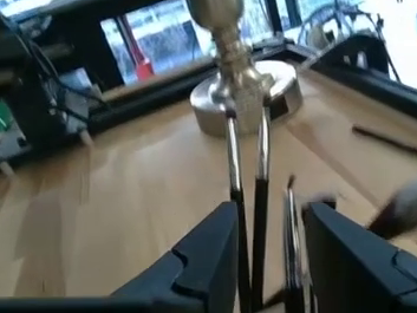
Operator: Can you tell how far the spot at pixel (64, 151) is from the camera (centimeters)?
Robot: 52.5 centimeters
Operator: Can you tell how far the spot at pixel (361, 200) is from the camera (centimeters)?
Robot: 26.6 centimeters
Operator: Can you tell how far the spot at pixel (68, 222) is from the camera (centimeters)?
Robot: 36.7 centimeters
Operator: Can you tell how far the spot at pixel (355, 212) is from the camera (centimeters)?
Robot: 25.8 centimeters
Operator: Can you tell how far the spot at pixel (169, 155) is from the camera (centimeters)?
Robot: 42.1 centimeters
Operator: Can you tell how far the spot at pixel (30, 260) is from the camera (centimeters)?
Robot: 33.4 centimeters
